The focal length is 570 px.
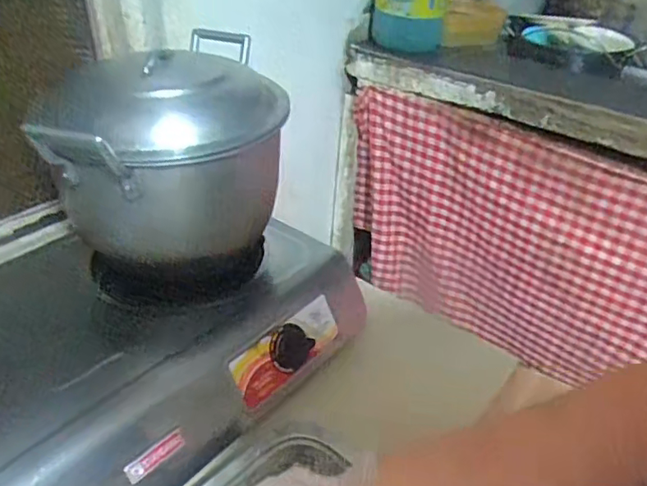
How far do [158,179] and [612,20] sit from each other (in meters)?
1.325

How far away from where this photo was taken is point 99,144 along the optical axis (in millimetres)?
512

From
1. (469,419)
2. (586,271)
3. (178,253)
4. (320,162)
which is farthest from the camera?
(320,162)

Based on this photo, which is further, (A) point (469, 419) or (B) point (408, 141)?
(B) point (408, 141)

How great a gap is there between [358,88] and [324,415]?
0.831 m

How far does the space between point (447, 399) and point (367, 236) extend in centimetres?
74.3

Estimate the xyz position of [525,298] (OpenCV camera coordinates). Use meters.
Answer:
(0.447, 0.123, 1.264)

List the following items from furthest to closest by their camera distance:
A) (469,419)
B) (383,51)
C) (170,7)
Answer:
(383,51)
(170,7)
(469,419)

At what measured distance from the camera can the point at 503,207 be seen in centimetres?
116.2

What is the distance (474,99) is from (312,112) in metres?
0.408

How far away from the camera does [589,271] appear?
1133 millimetres

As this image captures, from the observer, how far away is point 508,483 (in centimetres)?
34.2

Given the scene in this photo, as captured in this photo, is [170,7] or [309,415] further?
[170,7]

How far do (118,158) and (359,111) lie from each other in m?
0.842

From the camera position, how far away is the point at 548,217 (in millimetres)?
1118

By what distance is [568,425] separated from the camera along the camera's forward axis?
35.5 centimetres

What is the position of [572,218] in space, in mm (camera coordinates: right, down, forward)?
(479, -47, 1097)

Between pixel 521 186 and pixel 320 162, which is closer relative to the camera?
pixel 521 186

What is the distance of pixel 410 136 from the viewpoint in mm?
1266

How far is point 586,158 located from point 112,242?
83.9 centimetres

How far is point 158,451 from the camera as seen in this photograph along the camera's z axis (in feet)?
1.927

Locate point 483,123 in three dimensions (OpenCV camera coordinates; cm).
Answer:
(31.8, -23.8, 113.6)

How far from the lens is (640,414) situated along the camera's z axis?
1.069ft
